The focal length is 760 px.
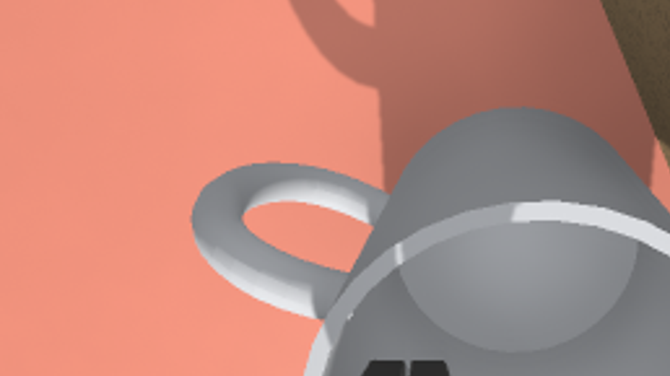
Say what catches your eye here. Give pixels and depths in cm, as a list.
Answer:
- mug (528, 307): 22.9 cm

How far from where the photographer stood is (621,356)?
195 mm

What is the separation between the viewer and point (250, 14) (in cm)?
23.0

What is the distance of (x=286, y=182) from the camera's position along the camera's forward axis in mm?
194

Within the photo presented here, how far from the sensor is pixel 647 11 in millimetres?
150

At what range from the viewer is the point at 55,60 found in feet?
0.803

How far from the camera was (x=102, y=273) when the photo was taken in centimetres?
25.8

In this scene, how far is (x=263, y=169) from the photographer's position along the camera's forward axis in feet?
0.616
